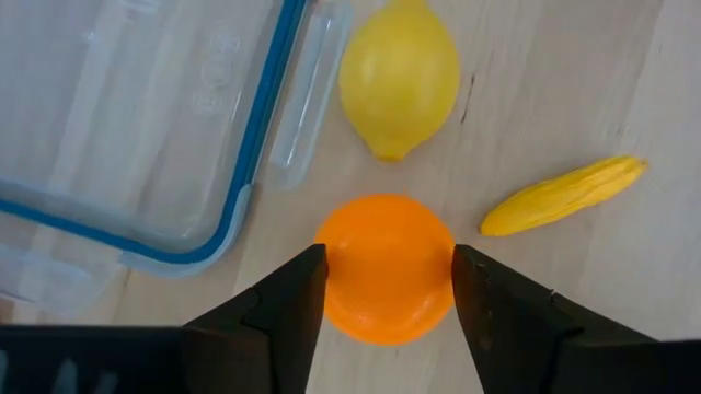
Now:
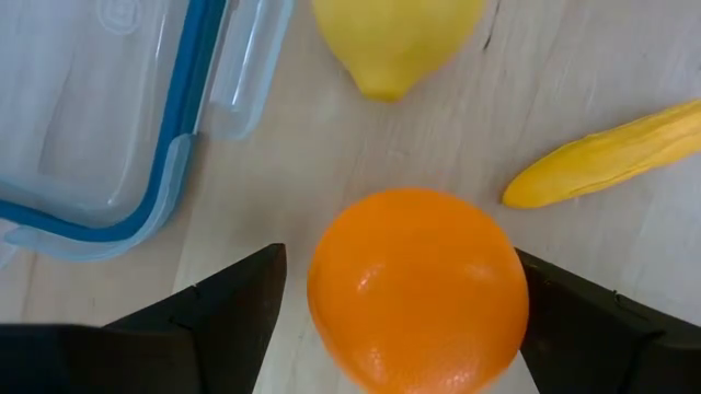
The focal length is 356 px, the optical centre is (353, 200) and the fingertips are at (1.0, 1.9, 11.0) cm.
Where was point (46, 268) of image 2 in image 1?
[136, 284]
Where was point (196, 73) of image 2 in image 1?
[257, 143]
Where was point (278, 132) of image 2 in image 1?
[316, 185]
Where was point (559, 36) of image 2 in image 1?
[514, 111]
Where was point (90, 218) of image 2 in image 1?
[173, 246]
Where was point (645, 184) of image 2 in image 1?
[587, 218]
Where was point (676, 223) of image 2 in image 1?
[613, 247]
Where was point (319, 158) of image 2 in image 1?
[344, 203]
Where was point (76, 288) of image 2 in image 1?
[157, 299]
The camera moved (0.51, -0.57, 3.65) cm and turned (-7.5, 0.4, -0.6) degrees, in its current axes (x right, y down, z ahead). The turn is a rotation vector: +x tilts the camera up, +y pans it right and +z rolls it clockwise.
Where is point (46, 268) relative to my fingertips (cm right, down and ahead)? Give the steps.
Same point in image 1: (136, 284)
Lens distortion: small
Without the rotation = (136, 284) rotated by (7.5, -0.4, 0.6) degrees = (137, 234)
Parallax in x = 137 - 46 = 91 px
Pixels from centre = 137 - 353 = -216 px
Depth = (focal length * move right - pixels from centre * move ahead) / parallax = (356 * 0.51 - (-216) * 3.65) / 91 = (181.56 - (-788.4)) / 91 = 969.96 / 91 = 10.7 cm
Right of the camera ≈ -9.4 cm
Down from the camera ≈ 2.1 cm
Offset = (right, down, depth) - fingertips = (-9.4, 2.1, 10.7) - (1.0, 1.9, 11.0) = (-10.4, 0.2, -0.3) cm
Between the fingers? no
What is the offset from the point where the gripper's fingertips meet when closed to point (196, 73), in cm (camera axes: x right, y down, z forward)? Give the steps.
Same point in image 1: (257, 143)
Lens distortion: small
Without the rotation = (257, 143) rotated by (7.5, -0.4, 0.6) degrees = (252, 93)
Parallax in x = 252 - 196 = 56 px
Pixels from centre = 252 - 353 = -101 px
Depth = (focal length * move right - pixels from centre * move ahead) / parallax = (356 * 0.51 - (-101) * 3.65) / 56 = (181.56 - (-368.65)) / 56 = 550.21 / 56 = 9.8 cm
Right of the camera = (x - centre x) * depth / focal length = (196 - 353) * 9.8 / 356 = -4.3 cm
Down from the camera = (y - centre y) * depth / focal length = (73 - 200) * 9.8 / 356 = -3.5 cm
Offset = (right, down, depth) - fingertips = (-4.3, -3.5, 9.8) - (1.0, 1.9, 11.0) = (-5.3, -5.4, -1.2) cm
Between the fingers? no
